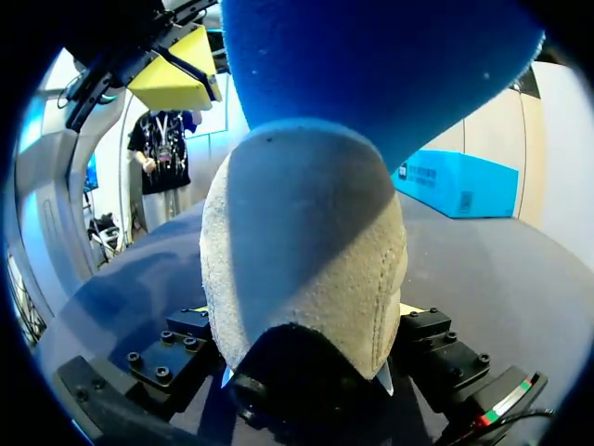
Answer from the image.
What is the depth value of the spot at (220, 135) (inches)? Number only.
66.2

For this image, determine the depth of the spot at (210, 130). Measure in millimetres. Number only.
1591

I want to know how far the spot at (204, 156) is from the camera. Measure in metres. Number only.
1.734

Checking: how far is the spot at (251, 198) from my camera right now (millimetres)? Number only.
56

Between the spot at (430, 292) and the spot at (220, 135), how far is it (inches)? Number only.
82.7

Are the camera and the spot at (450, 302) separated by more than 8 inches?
no

